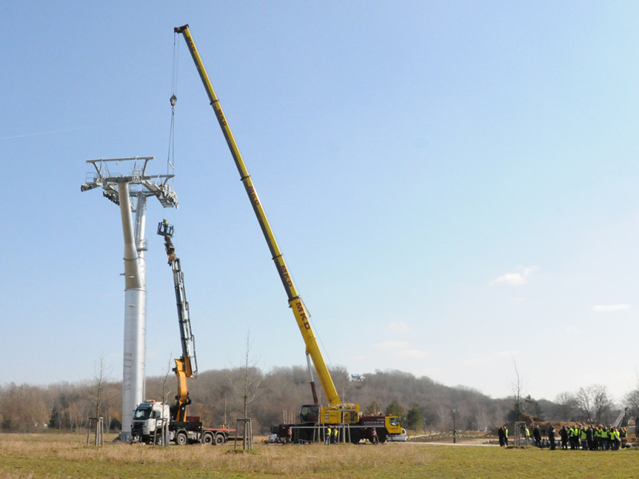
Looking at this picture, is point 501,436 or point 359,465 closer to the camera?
point 359,465

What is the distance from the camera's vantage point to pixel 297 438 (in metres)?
39.3

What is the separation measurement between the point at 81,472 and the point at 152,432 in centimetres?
1716

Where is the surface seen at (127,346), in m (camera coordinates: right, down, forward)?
(-13.94, 7.80, 41.81)

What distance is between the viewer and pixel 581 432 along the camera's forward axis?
1350 inches

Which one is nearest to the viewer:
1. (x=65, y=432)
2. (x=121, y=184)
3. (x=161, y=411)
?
(x=161, y=411)

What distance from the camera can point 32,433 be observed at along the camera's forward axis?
7894cm

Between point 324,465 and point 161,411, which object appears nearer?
point 324,465

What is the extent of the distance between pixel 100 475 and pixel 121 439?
21915 millimetres

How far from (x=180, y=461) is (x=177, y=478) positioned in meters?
5.04

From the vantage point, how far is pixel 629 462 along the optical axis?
24.3 metres

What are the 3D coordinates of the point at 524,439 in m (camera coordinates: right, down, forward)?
(18.08, 17.66, 50.84)

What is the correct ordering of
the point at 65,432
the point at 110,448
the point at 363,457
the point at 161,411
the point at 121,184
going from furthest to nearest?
the point at 65,432
the point at 121,184
the point at 161,411
the point at 110,448
the point at 363,457

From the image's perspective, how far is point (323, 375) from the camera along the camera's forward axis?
124ft

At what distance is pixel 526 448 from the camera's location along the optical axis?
35.5 meters

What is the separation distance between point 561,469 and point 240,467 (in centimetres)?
1205

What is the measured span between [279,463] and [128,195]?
27.3 m

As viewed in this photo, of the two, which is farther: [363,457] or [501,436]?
[501,436]

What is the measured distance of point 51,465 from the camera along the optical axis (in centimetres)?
2128

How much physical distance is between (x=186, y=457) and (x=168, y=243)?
62.6 feet

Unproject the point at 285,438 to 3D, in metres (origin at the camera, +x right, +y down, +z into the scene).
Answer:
(-2.37, 13.89, 40.16)

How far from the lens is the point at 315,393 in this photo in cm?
3809

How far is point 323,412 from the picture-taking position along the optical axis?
38.5 metres
